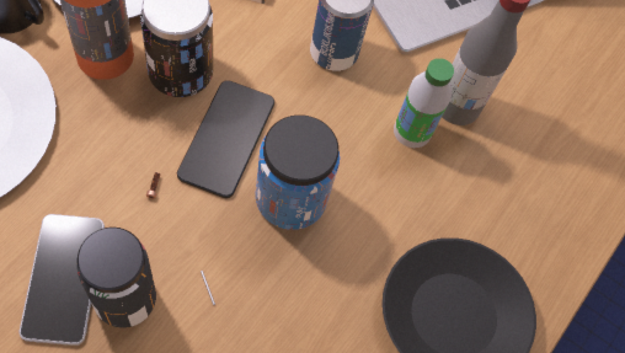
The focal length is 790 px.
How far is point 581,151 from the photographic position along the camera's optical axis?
1048mm

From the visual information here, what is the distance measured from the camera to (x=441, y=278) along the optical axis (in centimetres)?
94.6

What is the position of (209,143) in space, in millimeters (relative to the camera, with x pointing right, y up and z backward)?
(-129, 42, -987)

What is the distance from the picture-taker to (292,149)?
85.2 centimetres

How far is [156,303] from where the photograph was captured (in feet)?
2.947

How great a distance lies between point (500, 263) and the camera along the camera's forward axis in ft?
3.099

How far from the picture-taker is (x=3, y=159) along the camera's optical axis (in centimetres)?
94.6

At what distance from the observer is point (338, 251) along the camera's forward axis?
0.951 meters

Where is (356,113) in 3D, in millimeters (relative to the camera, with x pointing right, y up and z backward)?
(56, 81, -1038)

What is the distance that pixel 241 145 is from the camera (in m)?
0.990

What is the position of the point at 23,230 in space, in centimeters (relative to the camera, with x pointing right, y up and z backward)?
(-34.4, -6.5, -91.8)

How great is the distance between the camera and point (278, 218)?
0.927 m

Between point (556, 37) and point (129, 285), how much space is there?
27.28 inches
